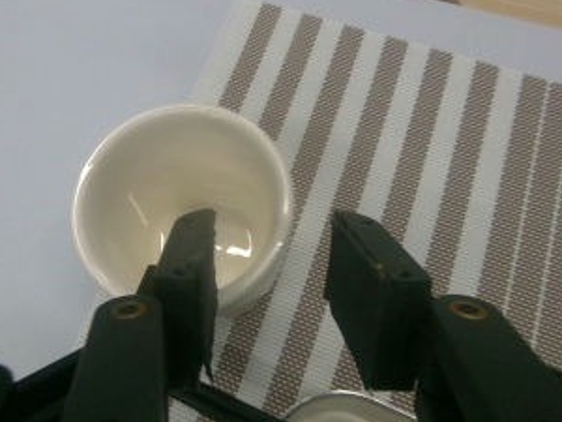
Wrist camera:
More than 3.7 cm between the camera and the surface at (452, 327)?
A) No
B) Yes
B

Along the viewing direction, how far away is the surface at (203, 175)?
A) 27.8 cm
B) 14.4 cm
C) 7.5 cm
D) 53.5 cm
B

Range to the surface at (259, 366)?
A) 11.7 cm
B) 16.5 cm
B

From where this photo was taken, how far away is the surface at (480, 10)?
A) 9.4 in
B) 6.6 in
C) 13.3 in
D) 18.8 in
A

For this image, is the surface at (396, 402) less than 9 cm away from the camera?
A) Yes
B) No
B

